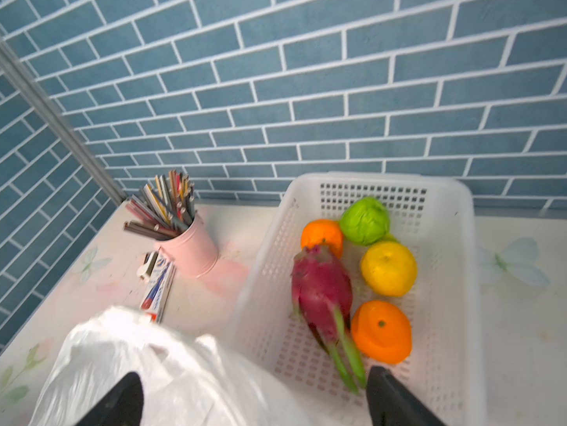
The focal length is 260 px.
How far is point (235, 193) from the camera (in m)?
0.68
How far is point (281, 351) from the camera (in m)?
0.41
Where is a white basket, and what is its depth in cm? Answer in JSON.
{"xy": [454, 352], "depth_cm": 28.5}
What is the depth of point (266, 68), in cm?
43.1
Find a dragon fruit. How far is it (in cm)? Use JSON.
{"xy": [320, 295], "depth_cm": 36.0}
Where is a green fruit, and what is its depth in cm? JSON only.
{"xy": [365, 221], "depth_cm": 39.4}
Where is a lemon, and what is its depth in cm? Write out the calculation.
Pixel: (388, 268)
Endpoints: (370, 287), (408, 250)
Span in pixels = √((408 − 370)² + (287 − 250)²) = 53 px
Real span ≈ 7.1 cm
Depth = focal length × real span ÷ span in pixels = 260 × 7.1 ÷ 53 = 34.8 cm
